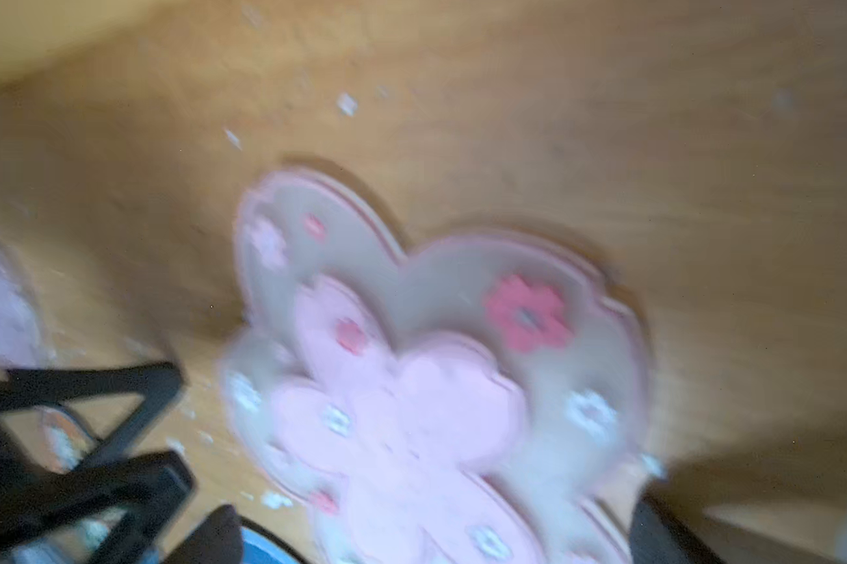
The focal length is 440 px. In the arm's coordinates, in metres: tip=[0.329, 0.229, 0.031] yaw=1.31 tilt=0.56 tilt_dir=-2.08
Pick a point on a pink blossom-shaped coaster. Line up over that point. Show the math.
Pink blossom-shaped coaster: at (450, 403)
Where the gripper would land: (472, 456)
Offset right in the image ≈ -0.007 m
Offset up in the image ≈ 0.013 m
Image right, in the arm's axes = (cos(yaw), sin(yaw)) = (cos(1.31), sin(1.31)) = (0.258, 0.966)
Image up, in the arm's axes = (-sin(yaw), cos(yaw)) = (-0.966, 0.258)
Move = offset right · image right + offset up · image up = -0.007 · (0.258, 0.966) + 0.013 · (-0.966, 0.258) = (-0.014, -0.003) m
New position = tip + move = (0.329, 0.229) + (-0.014, -0.003) = (0.315, 0.226) m
Length of the move = √((-0.014)² + (-0.003)²) = 0.014 m
Lined up before moving (within 0.02 m)? 0.014 < 0.02, so yes
